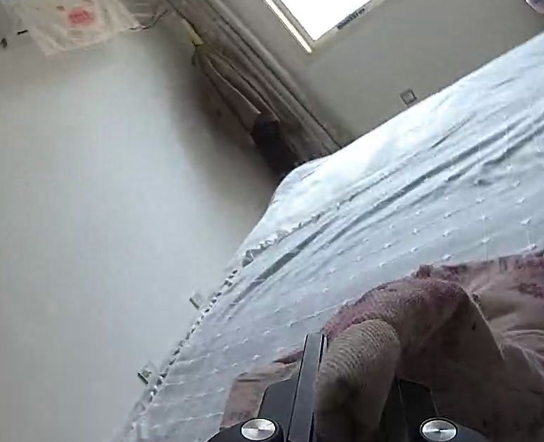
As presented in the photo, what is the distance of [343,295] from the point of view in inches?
33.25

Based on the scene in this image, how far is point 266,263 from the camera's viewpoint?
1331 millimetres

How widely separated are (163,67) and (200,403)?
7.412 ft

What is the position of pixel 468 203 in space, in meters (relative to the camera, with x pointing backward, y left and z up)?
(-0.765, -0.376, 0.035)

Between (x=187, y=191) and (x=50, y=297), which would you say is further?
(x=187, y=191)

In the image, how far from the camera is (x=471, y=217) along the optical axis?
0.718 m

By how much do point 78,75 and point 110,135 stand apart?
0.405 meters

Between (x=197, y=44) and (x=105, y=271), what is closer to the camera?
(x=105, y=271)

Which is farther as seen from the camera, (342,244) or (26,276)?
(26,276)

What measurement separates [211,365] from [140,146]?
1.568m

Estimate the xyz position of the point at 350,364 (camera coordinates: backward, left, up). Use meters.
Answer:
(-0.092, -0.017, -0.032)

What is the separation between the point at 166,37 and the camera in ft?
8.863

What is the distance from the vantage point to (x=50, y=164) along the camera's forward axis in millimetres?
1838

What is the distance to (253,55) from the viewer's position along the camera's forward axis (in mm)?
2639

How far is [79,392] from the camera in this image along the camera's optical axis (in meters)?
1.554

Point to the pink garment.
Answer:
[516,331]

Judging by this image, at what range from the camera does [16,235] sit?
160.2 cm

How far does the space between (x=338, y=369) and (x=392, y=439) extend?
0.067ft
